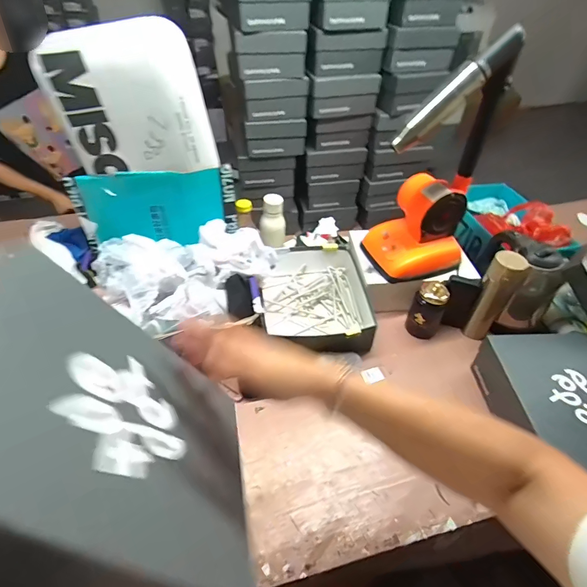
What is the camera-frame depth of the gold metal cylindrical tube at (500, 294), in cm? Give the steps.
Edge pixels: (518, 253), (472, 339)
Real size across the view ≈ 22.9 cm
Size in the image = sqrt((518 - 472)^2 + (339 - 253)^2) = 98 px
Focal length ≈ 370 px
Distance = focal length * real size / size in the image = 370 * 22.9 / 98 = 86.5 cm
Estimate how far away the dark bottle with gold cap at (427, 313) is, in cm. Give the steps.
Edge pixels: (437, 280), (417, 338)
Real size across the view ≈ 14.7 cm
Size in the image = sqrt((437 - 417)^2 + (338 - 280)^2) = 61 px
Distance = focal length * real size / size in the image = 370 * 14.7 / 61 = 89.2 cm
